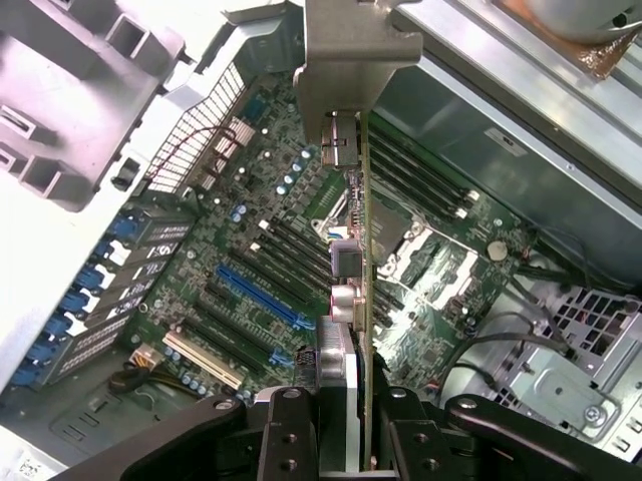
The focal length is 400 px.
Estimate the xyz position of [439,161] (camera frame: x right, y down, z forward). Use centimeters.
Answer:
(11.5, -8.0, 37.8)

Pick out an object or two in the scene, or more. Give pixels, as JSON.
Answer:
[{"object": "gpu", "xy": [350, 270]}]

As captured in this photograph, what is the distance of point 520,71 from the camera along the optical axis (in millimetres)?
398

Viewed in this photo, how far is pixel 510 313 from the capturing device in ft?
1.260

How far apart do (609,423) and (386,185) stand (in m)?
0.269

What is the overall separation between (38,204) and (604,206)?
48.4 cm

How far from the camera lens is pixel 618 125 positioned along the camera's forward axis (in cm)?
40.3

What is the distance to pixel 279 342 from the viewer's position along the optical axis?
0.386 m

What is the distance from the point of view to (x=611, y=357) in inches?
12.27

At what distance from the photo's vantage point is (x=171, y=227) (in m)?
0.321

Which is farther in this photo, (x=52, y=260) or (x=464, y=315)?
(x=464, y=315)

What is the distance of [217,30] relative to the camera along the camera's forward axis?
0.239m

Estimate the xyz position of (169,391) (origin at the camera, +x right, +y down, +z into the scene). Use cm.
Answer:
(-14.5, 14.0, 37.7)

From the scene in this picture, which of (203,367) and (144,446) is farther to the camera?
(203,367)

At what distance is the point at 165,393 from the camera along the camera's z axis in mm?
369

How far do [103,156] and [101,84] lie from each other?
0.231ft

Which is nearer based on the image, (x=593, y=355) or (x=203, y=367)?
(x=593, y=355)

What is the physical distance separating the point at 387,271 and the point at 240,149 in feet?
0.596
